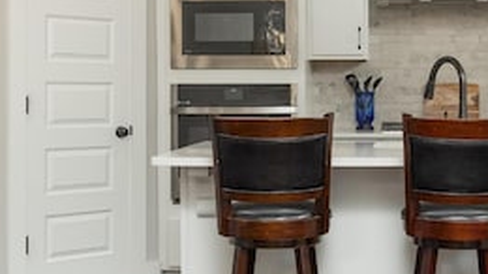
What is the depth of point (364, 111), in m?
5.168
